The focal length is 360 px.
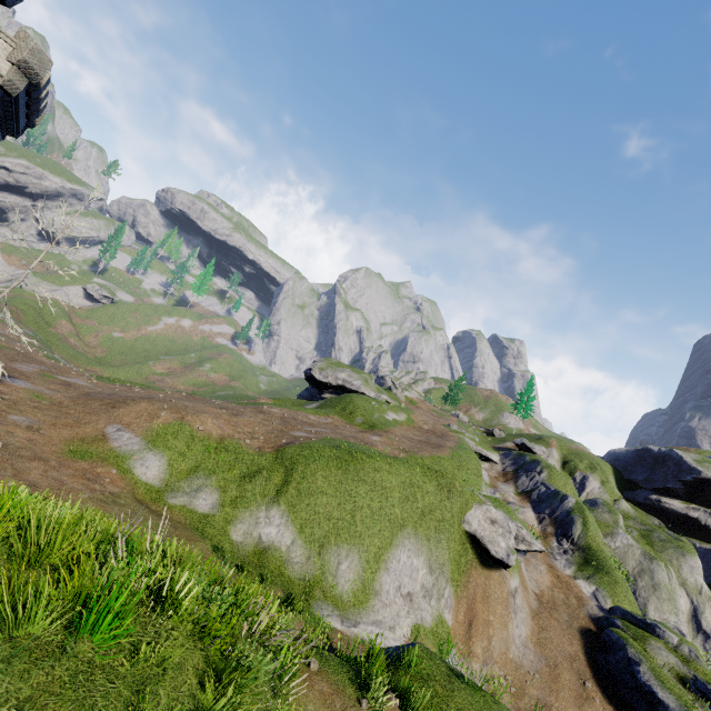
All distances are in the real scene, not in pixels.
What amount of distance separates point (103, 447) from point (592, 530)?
34.4 m

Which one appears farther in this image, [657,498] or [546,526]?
[657,498]

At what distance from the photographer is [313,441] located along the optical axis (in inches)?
872

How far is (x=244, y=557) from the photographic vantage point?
15500mm

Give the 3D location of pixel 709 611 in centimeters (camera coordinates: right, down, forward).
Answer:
(3204, 2319, 3219)

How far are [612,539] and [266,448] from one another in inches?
1503

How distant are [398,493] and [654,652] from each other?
15.3 metres

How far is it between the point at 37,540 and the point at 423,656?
9563 mm

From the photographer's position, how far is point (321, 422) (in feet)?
102

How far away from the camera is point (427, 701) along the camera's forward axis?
8.64 m

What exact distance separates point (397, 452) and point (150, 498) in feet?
54.5

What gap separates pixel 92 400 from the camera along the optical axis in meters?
19.6

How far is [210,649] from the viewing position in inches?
226

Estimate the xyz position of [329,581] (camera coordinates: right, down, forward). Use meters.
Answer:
(-1.18, 10.24, 16.11)

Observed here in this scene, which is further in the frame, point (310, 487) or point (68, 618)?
point (310, 487)

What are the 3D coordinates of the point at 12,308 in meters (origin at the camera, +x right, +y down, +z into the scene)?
(-56.97, -7.85, 59.09)

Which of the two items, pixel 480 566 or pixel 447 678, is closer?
pixel 447 678

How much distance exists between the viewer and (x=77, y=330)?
72.8 meters

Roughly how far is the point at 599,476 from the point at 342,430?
3920cm

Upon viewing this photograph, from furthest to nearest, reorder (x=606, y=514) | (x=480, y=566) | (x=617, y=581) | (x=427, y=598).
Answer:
(x=606, y=514) > (x=617, y=581) > (x=480, y=566) > (x=427, y=598)

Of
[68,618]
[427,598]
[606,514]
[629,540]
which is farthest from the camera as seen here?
[606,514]

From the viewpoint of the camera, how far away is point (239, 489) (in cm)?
1788

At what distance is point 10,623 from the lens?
14.6ft
